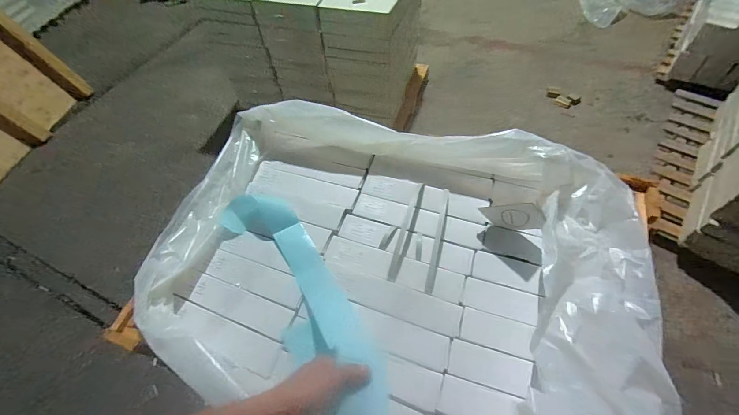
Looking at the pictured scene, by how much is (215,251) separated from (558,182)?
828mm

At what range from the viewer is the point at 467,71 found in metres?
2.52

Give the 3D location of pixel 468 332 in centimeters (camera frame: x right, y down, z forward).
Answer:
(19.5, 24.9, 65.3)

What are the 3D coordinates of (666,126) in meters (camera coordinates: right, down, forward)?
(1.691, -0.461, 1.876)

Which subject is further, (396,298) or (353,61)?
(353,61)

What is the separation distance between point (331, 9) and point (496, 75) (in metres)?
1.50

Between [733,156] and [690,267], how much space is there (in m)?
0.51

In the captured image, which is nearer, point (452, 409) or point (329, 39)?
point (452, 409)

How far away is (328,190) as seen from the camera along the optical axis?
879 mm

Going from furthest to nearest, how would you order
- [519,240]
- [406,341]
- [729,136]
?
[729,136], [519,240], [406,341]

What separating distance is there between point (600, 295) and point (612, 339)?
8.1 centimetres

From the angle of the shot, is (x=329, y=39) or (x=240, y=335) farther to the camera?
(x=329, y=39)

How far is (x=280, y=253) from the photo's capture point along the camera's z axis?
0.78m

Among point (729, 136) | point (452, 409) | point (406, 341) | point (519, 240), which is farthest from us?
point (729, 136)

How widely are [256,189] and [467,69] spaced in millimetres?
2170

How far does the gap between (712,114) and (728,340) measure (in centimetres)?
141.6

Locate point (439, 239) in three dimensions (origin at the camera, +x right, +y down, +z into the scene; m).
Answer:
(0.155, 0.070, 0.724)

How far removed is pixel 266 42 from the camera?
1.69 m

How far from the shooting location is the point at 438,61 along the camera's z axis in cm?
250.1

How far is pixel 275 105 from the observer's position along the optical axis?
2.905 ft

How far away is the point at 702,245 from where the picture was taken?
1.35 meters

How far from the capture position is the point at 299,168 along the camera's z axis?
0.94 meters

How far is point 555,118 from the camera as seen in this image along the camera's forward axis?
213.9 cm
